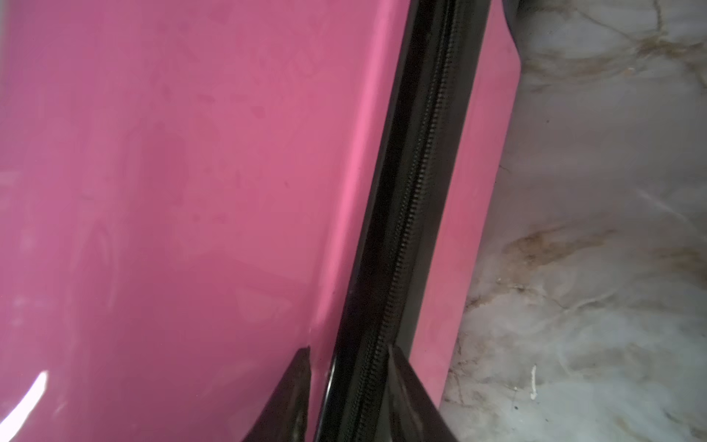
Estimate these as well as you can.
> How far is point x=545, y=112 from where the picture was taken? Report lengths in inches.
6.8 inches
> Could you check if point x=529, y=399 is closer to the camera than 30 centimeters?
Yes
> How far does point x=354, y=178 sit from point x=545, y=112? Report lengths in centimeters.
16.7 centimeters
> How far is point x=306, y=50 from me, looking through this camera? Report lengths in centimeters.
7.4 centimeters
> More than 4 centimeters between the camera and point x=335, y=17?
Yes
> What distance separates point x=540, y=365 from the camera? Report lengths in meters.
0.150 meters
